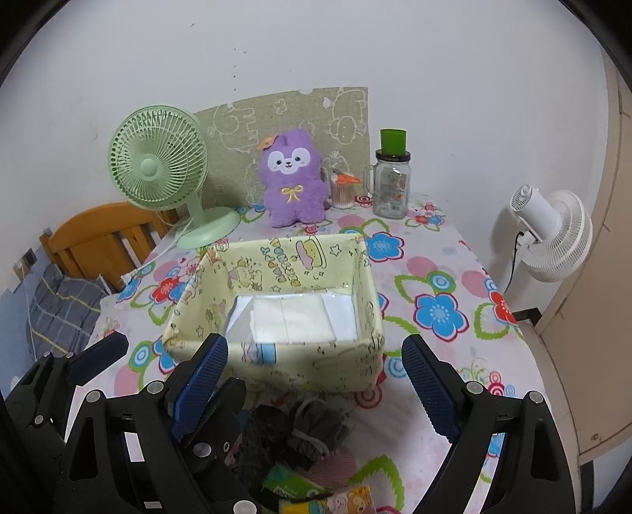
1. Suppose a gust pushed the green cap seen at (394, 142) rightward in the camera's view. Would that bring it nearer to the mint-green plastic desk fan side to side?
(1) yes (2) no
2
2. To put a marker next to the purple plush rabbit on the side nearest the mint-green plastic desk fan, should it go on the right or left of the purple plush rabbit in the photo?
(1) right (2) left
2
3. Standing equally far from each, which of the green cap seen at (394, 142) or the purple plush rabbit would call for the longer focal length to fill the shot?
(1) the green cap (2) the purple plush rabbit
1
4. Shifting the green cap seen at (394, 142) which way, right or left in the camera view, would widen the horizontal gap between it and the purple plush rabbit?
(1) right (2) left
1
